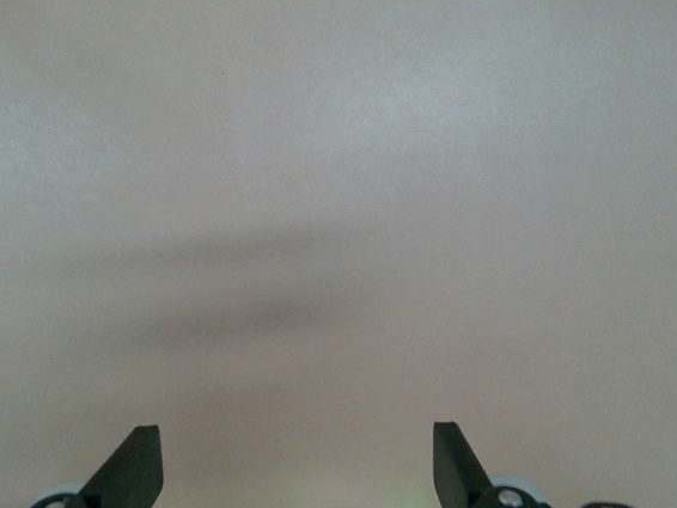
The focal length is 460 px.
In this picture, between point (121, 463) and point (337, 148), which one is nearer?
point (121, 463)

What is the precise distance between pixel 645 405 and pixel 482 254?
13.07 inches

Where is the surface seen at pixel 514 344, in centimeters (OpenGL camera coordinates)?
(24.5, -12.6, -64.4)

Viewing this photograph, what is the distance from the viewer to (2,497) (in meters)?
0.703

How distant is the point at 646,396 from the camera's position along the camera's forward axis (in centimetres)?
65.8

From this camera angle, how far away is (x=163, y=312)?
642 millimetres

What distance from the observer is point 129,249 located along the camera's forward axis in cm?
62.3

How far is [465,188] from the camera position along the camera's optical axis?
599 millimetres

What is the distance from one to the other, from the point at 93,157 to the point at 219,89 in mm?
189

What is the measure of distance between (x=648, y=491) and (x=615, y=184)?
0.468m

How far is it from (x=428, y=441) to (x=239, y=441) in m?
0.281

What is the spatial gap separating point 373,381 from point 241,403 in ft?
0.644

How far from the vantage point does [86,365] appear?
65.9 centimetres

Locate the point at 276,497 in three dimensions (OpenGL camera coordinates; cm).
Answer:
(-9.6, -37.8, -70.5)

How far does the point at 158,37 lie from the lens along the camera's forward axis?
0.563 meters

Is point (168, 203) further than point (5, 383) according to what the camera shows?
No

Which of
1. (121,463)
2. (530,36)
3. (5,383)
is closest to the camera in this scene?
(121,463)

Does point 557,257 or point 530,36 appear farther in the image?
point 557,257

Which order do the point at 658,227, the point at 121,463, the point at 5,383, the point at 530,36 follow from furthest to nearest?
the point at 5,383 > the point at 658,227 > the point at 530,36 > the point at 121,463

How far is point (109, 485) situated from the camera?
0.113 meters

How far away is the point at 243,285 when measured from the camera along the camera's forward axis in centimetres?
63.2

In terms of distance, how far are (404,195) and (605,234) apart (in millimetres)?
268

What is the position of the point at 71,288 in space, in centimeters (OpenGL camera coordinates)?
(-37.4, -4.9, -63.4)
